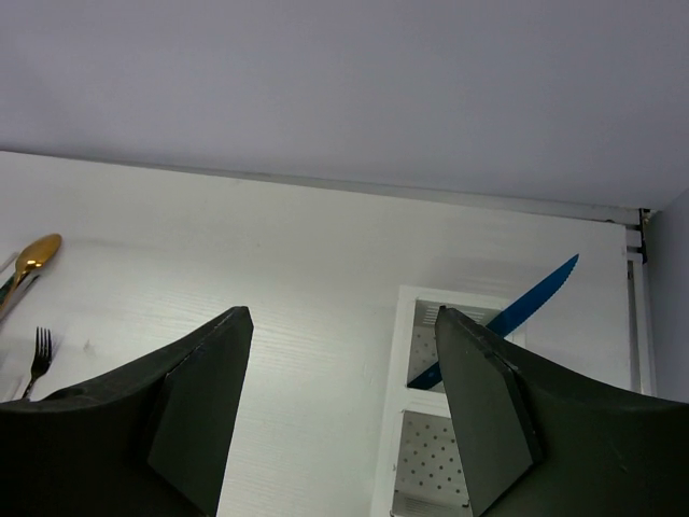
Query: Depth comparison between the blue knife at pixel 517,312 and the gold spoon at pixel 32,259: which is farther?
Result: gold spoon
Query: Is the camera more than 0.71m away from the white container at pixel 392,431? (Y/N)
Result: N.
